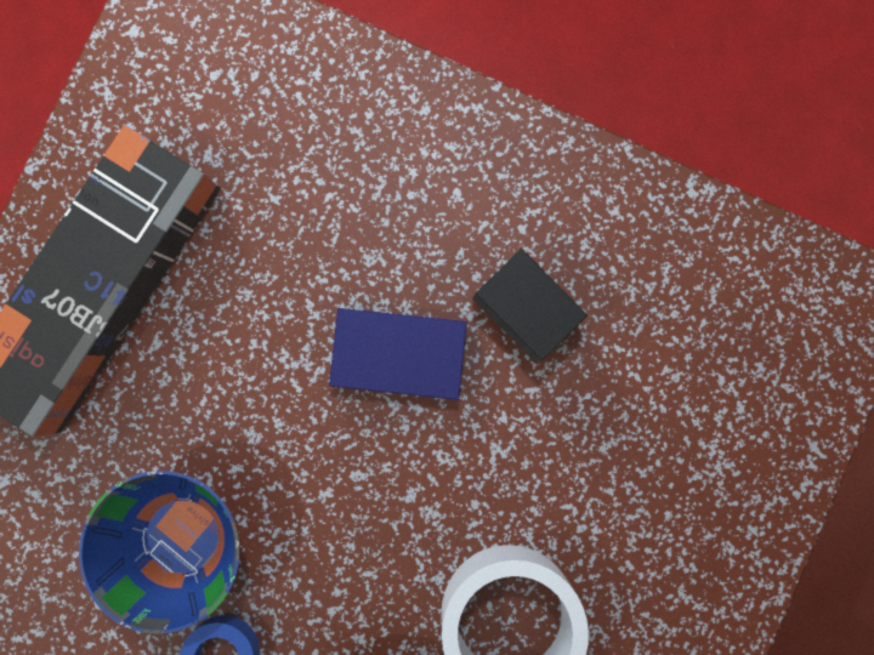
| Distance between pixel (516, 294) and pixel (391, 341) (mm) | 95 millimeters |
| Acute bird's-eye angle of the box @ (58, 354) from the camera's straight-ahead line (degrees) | 32° |
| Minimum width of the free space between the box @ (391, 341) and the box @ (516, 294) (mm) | 16 millimeters |
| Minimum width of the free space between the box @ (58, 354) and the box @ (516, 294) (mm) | 203 millimeters |
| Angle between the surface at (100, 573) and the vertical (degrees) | 23° |
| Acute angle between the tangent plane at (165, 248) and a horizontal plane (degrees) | 90° |
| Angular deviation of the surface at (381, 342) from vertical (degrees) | 90° |
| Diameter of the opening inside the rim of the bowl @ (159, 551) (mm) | 100 millimeters |
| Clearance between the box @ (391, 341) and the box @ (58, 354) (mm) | 123 millimeters |
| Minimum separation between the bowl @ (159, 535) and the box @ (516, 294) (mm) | 216 millimeters |
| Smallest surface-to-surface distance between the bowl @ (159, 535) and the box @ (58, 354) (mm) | 66 millimeters |
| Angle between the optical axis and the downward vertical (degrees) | 3° |
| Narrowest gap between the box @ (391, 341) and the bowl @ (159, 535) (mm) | 104 millimeters |
